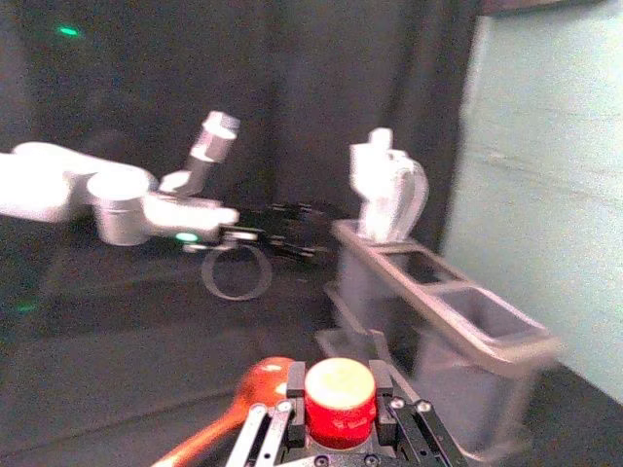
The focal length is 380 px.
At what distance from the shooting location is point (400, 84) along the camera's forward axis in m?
0.919

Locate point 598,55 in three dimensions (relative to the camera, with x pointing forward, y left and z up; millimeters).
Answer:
(672, -508, 316)

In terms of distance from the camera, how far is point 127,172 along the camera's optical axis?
1.583 feet

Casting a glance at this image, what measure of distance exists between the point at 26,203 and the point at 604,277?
0.910 meters

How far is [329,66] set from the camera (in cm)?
87.7

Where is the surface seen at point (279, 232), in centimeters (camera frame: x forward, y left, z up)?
(50.8, 4.1, 0.3)

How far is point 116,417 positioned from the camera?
356 mm

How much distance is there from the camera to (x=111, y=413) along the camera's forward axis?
14.20 inches

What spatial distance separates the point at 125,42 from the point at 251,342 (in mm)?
631

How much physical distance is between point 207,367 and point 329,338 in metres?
0.146

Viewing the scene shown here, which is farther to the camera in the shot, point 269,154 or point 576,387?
point 269,154

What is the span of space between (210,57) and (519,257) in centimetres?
79.2

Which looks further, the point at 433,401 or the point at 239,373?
the point at 239,373

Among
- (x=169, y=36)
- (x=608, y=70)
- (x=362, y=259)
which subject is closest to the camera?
(x=362, y=259)

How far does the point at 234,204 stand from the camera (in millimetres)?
937

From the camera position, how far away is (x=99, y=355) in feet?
1.399

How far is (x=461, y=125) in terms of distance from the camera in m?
0.947

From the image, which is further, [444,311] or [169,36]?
[169,36]

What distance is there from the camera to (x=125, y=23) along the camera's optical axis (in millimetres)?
716

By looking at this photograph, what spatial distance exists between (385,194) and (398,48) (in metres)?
0.664

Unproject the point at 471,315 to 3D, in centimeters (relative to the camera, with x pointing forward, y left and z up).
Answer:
(30.5, -12.8, -6.5)

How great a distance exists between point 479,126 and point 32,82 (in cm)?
94.7

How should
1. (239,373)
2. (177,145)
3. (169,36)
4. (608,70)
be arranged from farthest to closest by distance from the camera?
(177,145) → (169,36) → (608,70) → (239,373)
